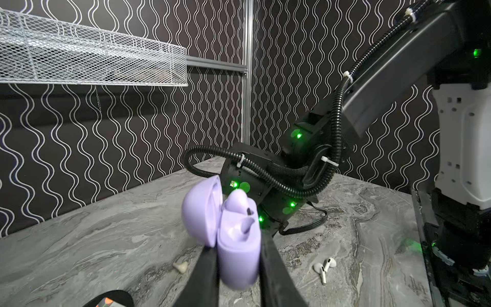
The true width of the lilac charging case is 2.9 centimetres.
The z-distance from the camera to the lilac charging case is 8.3 centimetres.
